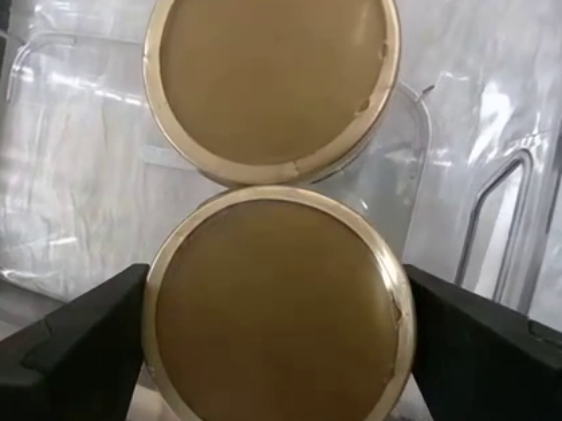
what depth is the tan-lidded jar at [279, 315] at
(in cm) 8.9 centimeters
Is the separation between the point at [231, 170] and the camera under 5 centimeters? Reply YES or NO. NO
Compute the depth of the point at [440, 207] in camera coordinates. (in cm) 20.6 centimeters
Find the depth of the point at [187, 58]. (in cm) 10.0 centimeters
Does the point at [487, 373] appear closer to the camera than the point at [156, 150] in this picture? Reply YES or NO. YES
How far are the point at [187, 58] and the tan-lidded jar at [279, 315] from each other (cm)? 6.2 centimeters
